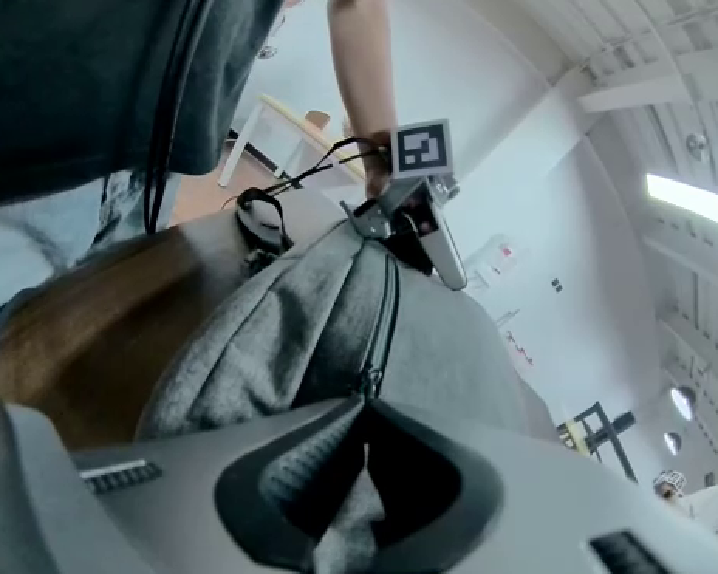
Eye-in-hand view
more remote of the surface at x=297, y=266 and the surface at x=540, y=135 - The surface at x=540, y=135.
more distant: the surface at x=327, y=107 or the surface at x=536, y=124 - The surface at x=327, y=107.
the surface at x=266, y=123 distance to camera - 2.43 meters.
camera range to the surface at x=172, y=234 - 0.22 meters.
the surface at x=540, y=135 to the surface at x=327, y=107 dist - 2.29 meters.
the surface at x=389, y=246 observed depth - 0.33 meters.
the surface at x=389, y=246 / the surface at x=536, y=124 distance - 2.59 meters.
